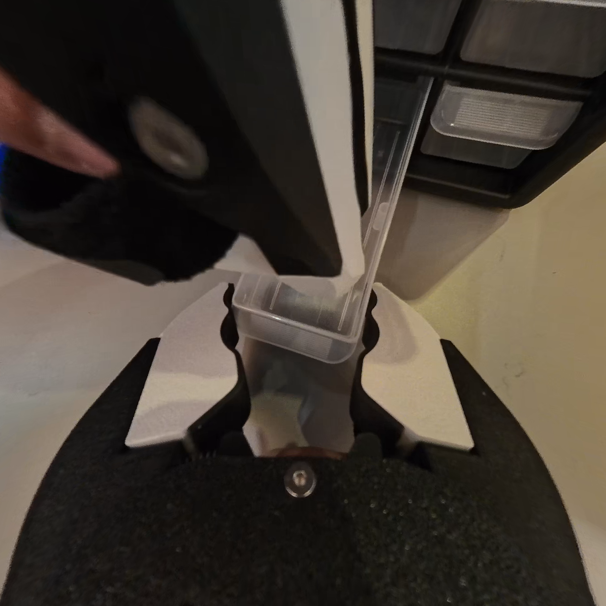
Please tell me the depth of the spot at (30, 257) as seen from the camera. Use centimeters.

approx. 17.5 cm

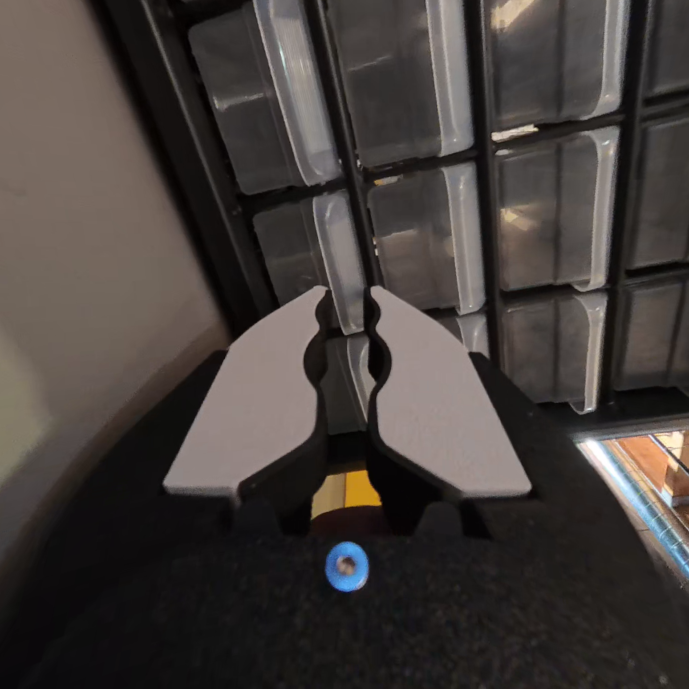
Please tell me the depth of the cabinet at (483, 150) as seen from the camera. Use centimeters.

approx. 11.6 cm

